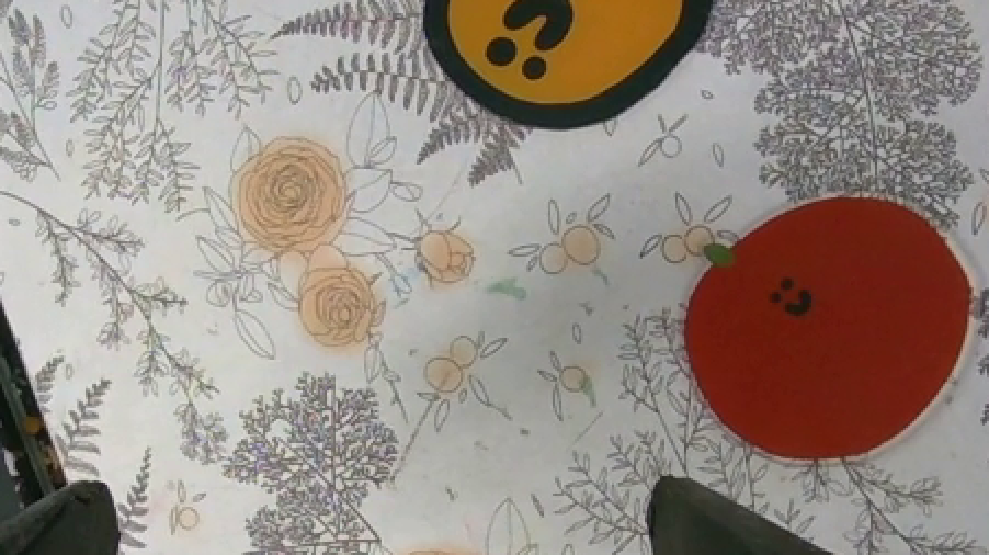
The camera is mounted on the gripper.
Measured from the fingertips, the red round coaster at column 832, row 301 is 8.0 in away.
